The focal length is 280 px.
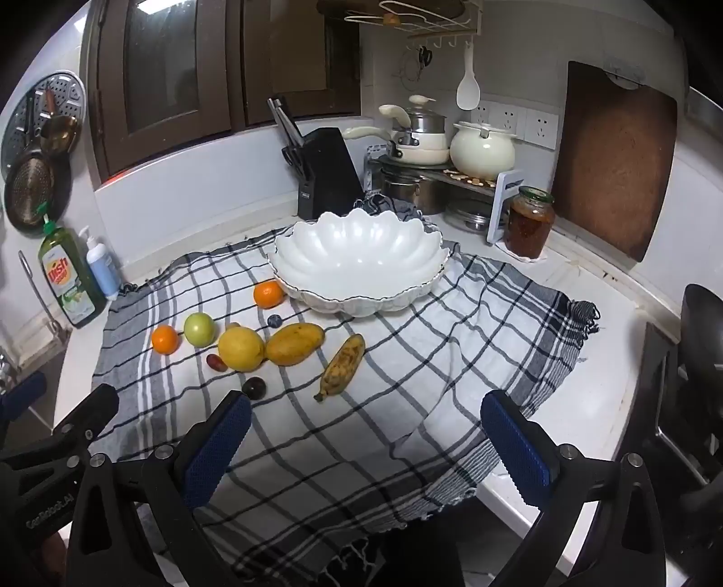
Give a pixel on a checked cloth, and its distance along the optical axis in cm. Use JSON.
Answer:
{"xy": [344, 443], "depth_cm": 26.1}

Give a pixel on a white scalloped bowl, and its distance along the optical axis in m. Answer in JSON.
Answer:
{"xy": [357, 262], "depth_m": 0.509}

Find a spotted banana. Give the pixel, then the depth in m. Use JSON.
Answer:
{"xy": [342, 366], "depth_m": 0.305}

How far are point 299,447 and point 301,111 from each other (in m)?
0.80

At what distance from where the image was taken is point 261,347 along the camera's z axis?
31.9 cm

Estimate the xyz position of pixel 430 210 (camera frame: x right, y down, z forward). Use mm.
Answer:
(171, -265, 689)

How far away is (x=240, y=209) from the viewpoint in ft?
2.07

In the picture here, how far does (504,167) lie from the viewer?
0.51 meters

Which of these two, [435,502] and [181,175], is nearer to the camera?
[435,502]

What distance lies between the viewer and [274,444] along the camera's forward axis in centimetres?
25.4

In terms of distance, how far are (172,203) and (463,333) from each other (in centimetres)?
67.2

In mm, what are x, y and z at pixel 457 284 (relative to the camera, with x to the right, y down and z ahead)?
(158, -44, 456)

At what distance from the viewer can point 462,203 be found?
25.24 inches

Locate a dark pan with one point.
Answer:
(705,343)

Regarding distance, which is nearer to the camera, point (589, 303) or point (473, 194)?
point (589, 303)

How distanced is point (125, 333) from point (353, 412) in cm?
44.3

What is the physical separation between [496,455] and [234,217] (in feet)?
2.34

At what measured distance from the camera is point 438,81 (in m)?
0.56

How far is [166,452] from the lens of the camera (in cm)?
6.0

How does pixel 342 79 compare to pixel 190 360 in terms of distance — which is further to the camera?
pixel 342 79

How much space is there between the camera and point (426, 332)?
0.38 meters
